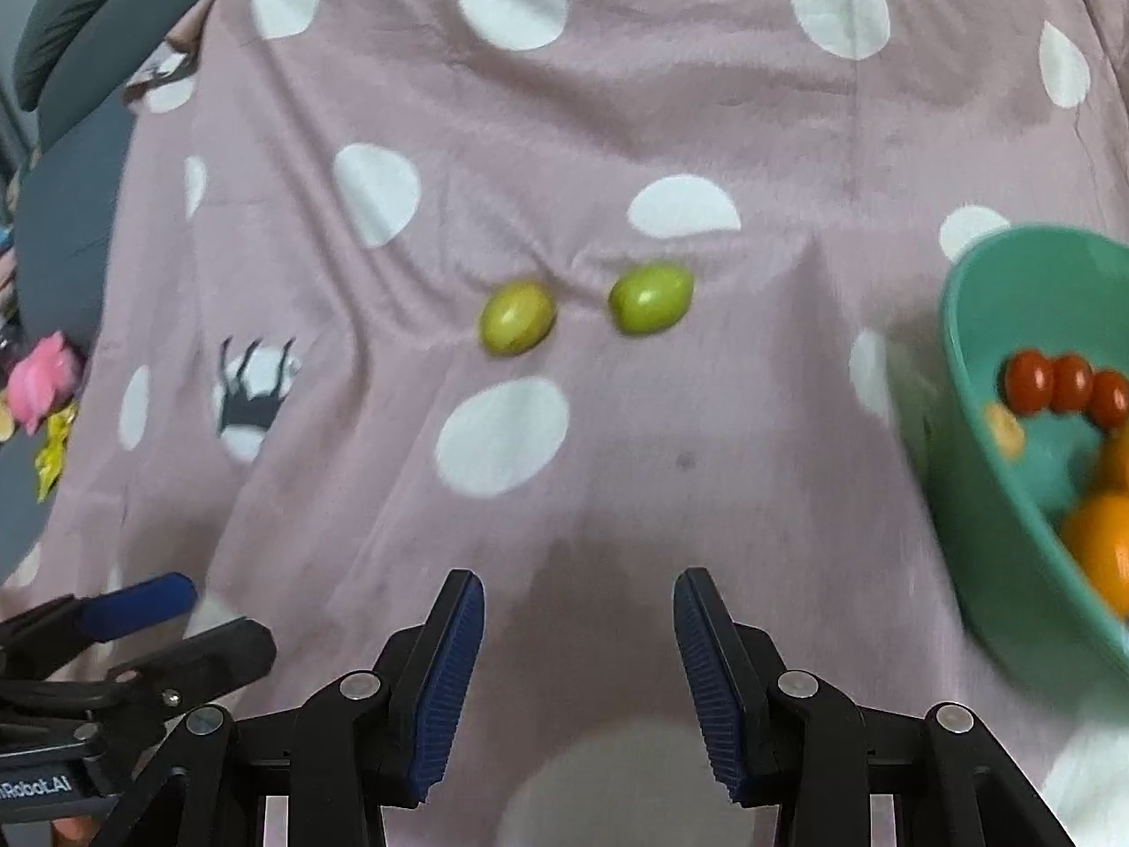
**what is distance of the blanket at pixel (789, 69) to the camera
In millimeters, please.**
approximately 255 millimeters

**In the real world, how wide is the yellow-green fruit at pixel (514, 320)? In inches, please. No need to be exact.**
approximately 2 inches

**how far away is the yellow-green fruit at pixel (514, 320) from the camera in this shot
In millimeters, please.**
approximately 278 millimeters

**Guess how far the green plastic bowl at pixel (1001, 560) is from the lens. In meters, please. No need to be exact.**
approximately 0.11 meters

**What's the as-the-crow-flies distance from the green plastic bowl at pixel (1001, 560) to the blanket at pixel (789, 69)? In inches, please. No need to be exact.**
approximately 12 inches

